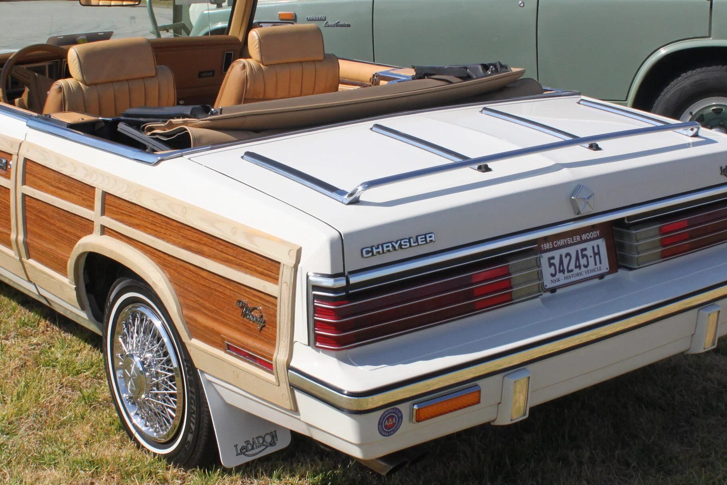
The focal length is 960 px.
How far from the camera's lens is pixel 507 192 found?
2828 millimetres

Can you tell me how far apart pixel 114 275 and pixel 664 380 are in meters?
2.24

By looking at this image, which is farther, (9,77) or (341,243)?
(9,77)

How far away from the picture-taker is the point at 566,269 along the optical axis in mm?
2981

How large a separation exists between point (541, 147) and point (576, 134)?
10.2 inches

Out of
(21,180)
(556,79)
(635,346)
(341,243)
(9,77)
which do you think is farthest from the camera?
(556,79)

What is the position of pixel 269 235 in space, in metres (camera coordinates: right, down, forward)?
(-0.26, -0.02, 2.64)

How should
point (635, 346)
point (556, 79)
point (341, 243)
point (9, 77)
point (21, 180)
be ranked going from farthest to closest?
point (556, 79), point (9, 77), point (21, 180), point (635, 346), point (341, 243)

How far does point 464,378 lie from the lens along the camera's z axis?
2.62m

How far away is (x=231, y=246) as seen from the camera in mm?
2741

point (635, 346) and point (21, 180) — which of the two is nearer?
point (635, 346)

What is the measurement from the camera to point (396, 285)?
263cm

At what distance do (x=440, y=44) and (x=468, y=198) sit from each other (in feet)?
13.9

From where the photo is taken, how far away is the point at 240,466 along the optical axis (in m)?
3.33

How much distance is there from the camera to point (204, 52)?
16.2ft

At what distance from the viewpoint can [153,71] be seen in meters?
3.98

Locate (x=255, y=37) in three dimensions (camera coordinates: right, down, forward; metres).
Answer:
(-0.47, -0.89, 4.16)

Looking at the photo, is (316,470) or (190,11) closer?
(316,470)

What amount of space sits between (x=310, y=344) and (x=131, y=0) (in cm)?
272

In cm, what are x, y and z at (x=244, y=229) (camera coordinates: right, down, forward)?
(-34, -4, 271)

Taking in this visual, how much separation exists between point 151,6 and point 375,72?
3.84 ft

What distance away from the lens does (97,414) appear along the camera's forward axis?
12.3ft

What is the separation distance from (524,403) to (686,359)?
5.46 feet
